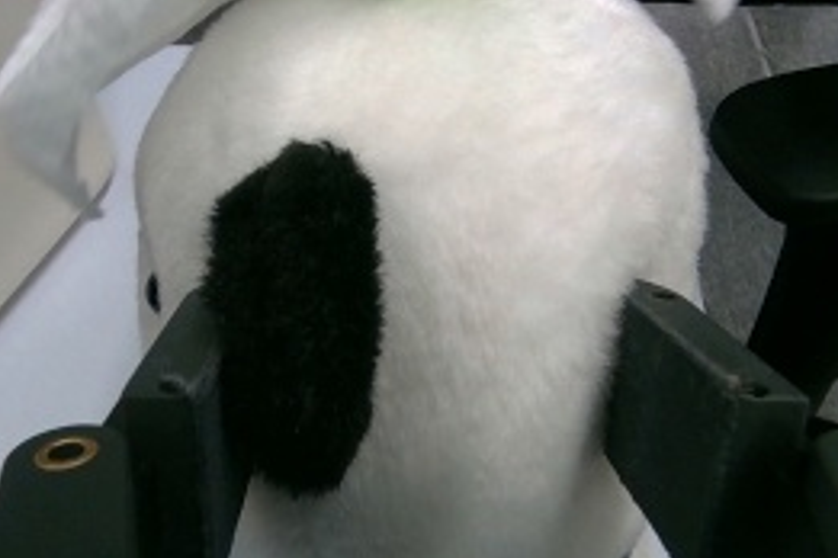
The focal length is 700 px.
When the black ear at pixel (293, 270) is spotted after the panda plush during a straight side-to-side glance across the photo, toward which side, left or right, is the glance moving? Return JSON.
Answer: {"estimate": "left"}
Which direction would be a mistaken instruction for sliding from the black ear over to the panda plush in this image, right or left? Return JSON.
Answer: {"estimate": "left"}
